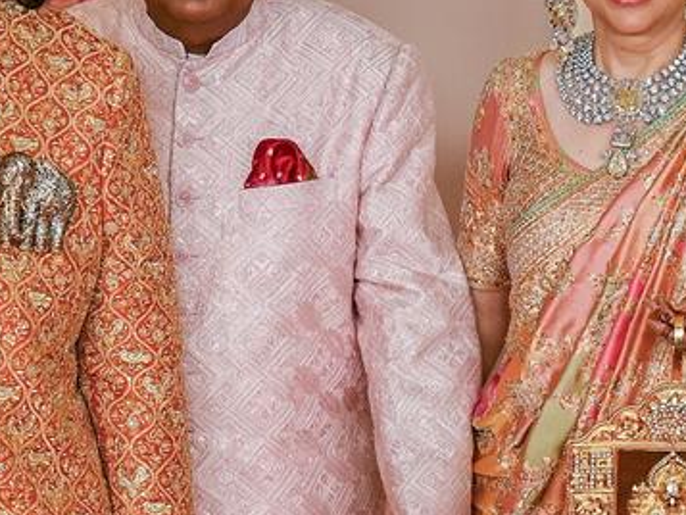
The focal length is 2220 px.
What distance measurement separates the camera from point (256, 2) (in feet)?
12.1

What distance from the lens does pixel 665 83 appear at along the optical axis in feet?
11.4

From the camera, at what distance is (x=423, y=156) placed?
360cm

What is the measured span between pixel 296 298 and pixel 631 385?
54cm

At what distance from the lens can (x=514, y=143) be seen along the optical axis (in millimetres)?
3573

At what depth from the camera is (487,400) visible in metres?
3.50

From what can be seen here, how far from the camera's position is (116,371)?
3.05 m

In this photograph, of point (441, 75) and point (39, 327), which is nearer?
point (39, 327)

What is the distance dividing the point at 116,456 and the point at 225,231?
604 millimetres

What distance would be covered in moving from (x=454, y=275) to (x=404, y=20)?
3.88ft

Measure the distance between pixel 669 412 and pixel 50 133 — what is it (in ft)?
3.15

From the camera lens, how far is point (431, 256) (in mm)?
3519

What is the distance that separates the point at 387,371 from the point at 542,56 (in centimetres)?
58

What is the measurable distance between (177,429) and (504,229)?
755mm

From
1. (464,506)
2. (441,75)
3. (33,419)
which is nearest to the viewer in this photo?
(33,419)

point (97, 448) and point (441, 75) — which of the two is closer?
point (97, 448)

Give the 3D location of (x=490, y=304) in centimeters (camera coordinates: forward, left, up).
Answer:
(365, -24, -8)

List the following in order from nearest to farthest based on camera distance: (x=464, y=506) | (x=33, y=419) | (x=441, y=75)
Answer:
(x=33, y=419)
(x=464, y=506)
(x=441, y=75)

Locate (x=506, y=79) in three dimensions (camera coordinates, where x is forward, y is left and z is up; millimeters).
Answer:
(3618, -265, 288)

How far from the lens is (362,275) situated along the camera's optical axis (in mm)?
3559

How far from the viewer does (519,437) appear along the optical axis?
3456mm

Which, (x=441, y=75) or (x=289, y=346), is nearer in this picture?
(x=289, y=346)

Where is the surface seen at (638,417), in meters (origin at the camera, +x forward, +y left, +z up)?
(3.20, -0.42, -0.23)
